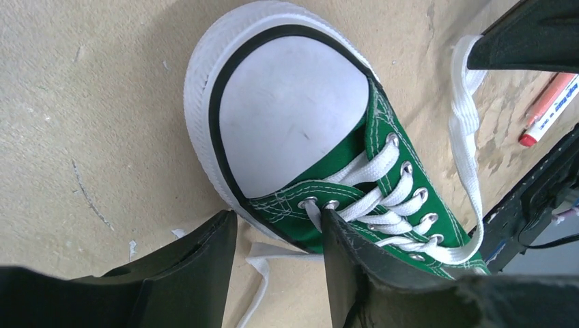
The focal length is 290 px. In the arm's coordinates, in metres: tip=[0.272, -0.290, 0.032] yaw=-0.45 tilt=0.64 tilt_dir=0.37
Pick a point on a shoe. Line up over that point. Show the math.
Shoe: at (304, 149)
Going straight down, the gripper lands at: (278, 216)
Gap right in the image ≈ 0.002 m
Gap up in the image ≈ 0.041 m
Image right, in the arm's axes = (cos(yaw), sin(yaw)) = (cos(-0.45), sin(-0.45)) = (0.900, -0.435)
Image up, in the arm's axes = (-sin(yaw), cos(yaw)) = (0.435, 0.900)
Move = gap right × image right + gap up × image up = 0.002 × (0.900, -0.435) + 0.041 × (0.435, 0.900) = (0.020, 0.036) m
New position = tip + move = (0.272, -0.290) + (0.020, 0.036) = (0.292, -0.254) m
Distance to move = √(0.020² + 0.036²) = 0.041 m
Lined up before the move (within 0.02 m)? 0.041 ≥ 0.02, so no
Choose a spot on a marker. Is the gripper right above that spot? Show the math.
Marker: at (533, 133)
Going straight down, the gripper lands at: (278, 216)
Gap right in the image ≈ 0.266 m
Gap up in the image ≈ 0.008 m
Image right, in the arm's axes = (cos(yaw), sin(yaw)) = (cos(-0.45), sin(-0.45)) = (0.900, -0.435)
Image up, in the arm's axes = (-sin(yaw), cos(yaw)) = (0.435, 0.900)
Move = gap right × image right + gap up × image up = 0.266 × (0.900, -0.435) + 0.008 × (0.435, 0.900) = (0.243, -0.109) m
New position = tip + move = (0.272, -0.290) + (0.243, -0.109) = (0.515, -0.399) m
Distance to move = √(0.243² + (-0.109)²) = 0.266 m
Lined up (within 0.02 m)? 0.266 ≥ 0.02, so no
